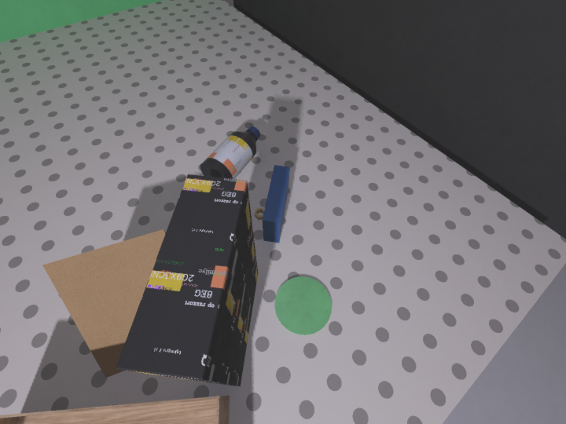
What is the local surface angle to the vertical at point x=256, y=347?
90 deg
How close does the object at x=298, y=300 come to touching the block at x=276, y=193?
7 cm
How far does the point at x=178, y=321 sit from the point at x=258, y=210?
34 cm
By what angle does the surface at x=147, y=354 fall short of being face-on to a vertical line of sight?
0 deg
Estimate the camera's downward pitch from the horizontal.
57 deg
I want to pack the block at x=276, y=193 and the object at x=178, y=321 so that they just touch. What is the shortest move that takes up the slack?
6 cm
